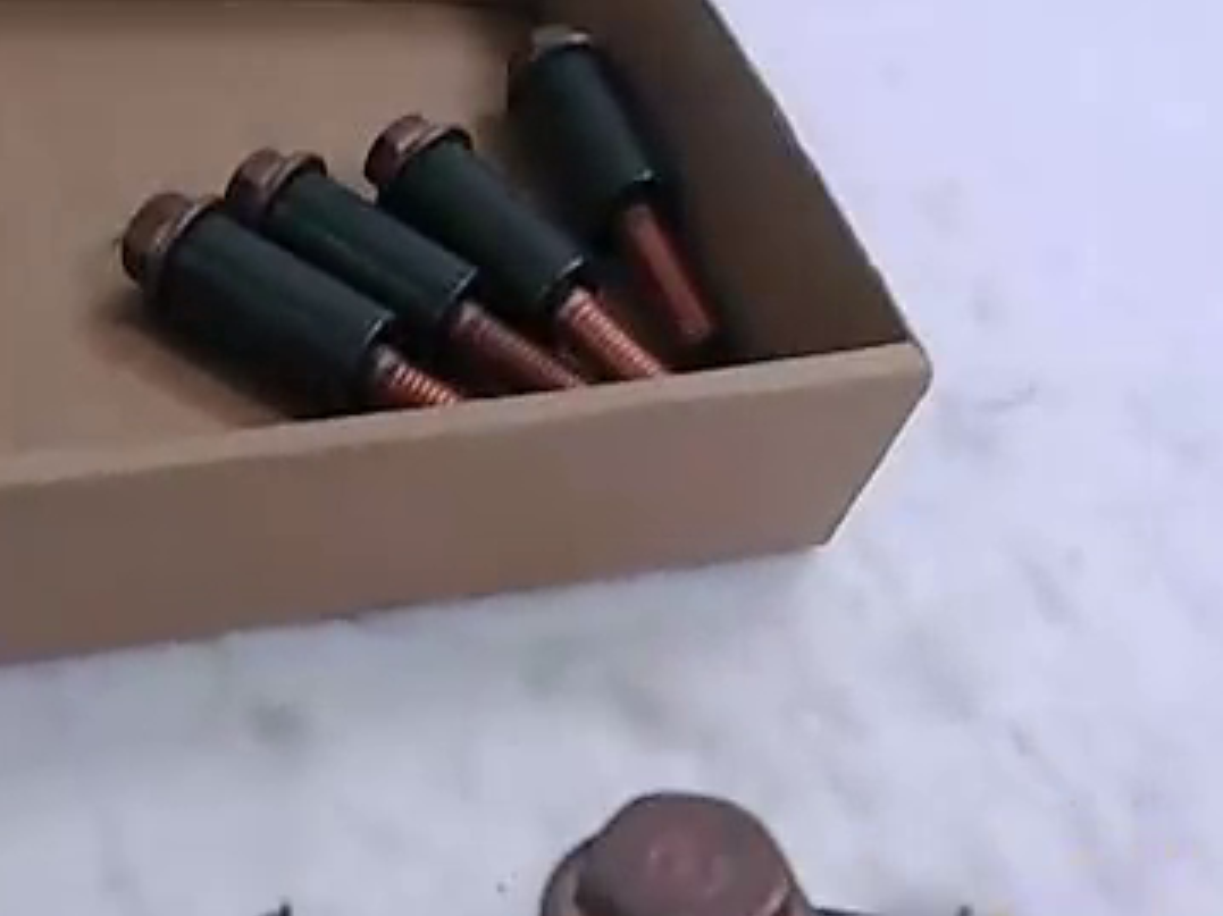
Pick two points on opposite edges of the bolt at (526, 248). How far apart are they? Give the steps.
Real size ≈ 1.5 cm
Edge pixels: (489, 291), (550, 222)
Size in the image = √((550 − 489)² + (291 − 222)²) = 92 px
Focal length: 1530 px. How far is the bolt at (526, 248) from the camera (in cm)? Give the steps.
Depth = focal length × real size / size in the image = 1530 × 1.5 / 92 = 24.9 cm
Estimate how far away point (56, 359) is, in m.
0.238
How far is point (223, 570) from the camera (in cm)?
20.1
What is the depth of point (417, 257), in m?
0.239
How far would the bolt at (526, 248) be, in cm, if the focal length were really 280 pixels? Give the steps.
Depth = focal length × real size / size in the image = 280 × 1.5 / 92 = 4.6 cm
